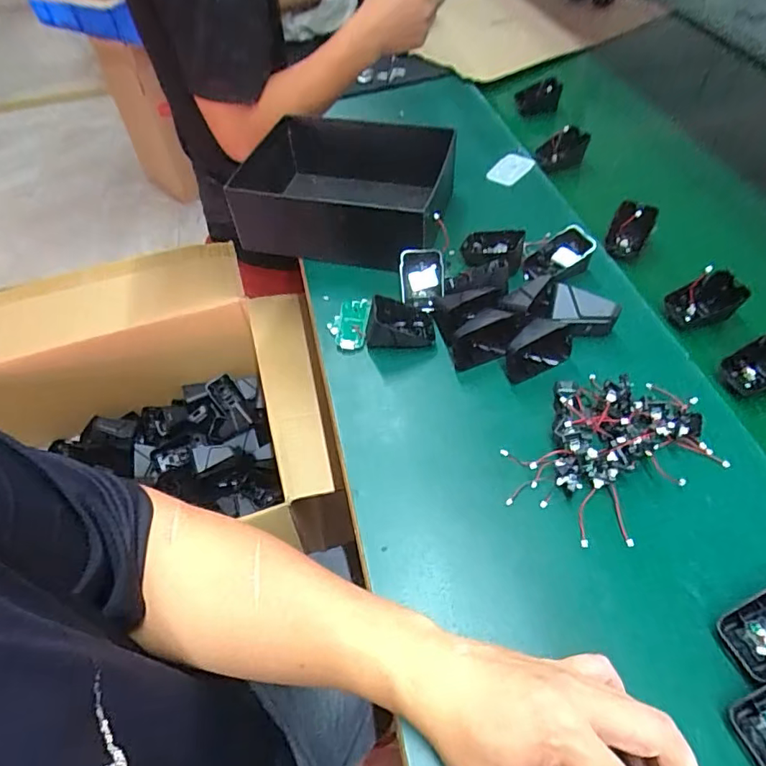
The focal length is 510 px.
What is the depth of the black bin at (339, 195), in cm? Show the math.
Endpoints: (227, 183), (449, 202)
Actual span ≈ 27.4 cm
Span in the image = √((449 − 227)² + (202 − 183)²) = 223 px
Depth = focal length × actual span ÷ span in the image = 510 × 27.4 ÷ 223 = 62.7 cm
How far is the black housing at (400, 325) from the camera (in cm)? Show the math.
Endpoints: (366, 328), (434, 328)
Actual span ≈ 7.0 cm
Span in the image = 434 − 366 = 68 px
Depth = focal length × actual span ÷ span in the image = 510 × 7.0 ÷ 68 = 52.5 cm
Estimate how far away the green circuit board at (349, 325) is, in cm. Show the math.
Endpoints: (349, 300), (349, 352)
Actual span ≈ 5.5 cm
Span in the image = 352 − 300 = 52 px
Depth = focal length × actual span ÷ span in the image = 510 × 5.5 ÷ 52 = 53.9 cm
